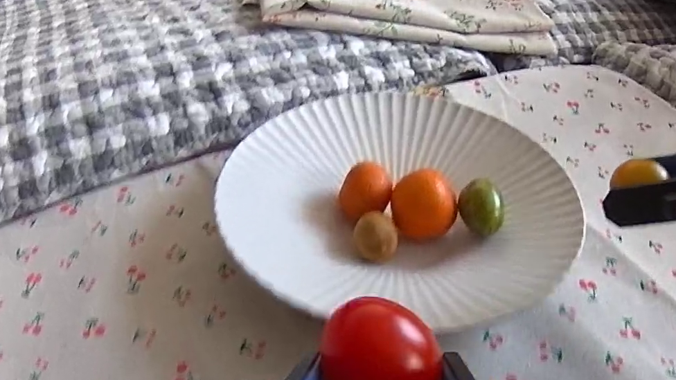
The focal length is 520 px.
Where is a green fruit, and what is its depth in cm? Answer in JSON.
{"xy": [479, 203], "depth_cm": 29.3}
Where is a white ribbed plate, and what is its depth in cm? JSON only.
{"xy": [279, 221], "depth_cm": 29.1}
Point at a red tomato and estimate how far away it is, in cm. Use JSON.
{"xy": [379, 356], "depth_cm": 13.0}
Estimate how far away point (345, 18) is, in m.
0.435
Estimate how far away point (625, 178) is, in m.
0.212
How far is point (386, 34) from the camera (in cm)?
44.7
